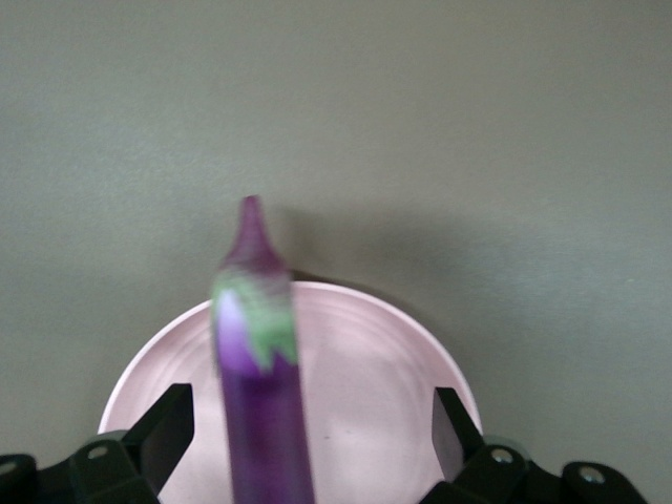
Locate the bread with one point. no bread visible
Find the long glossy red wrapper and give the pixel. not in frame
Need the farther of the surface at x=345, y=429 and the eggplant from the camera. surface at x=345, y=429
